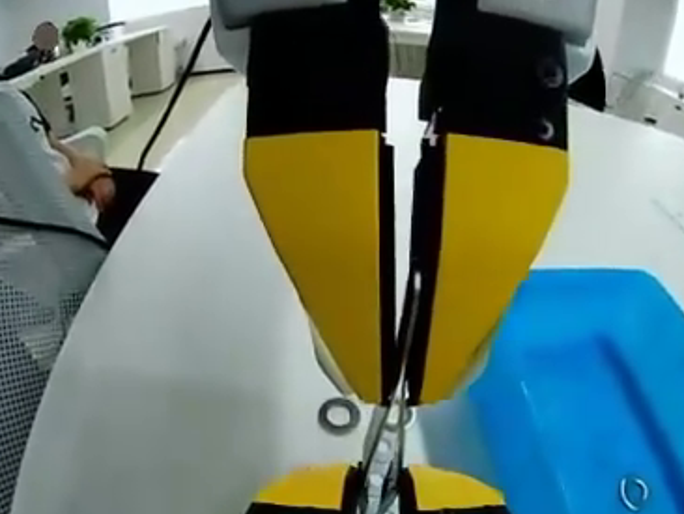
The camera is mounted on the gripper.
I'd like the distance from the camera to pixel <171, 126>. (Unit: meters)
2.78 metres
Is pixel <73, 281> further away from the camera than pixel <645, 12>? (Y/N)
N
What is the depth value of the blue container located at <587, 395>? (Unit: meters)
0.17 metres
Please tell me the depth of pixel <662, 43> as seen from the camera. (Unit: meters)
2.81 metres
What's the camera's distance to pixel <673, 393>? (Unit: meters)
0.14 metres
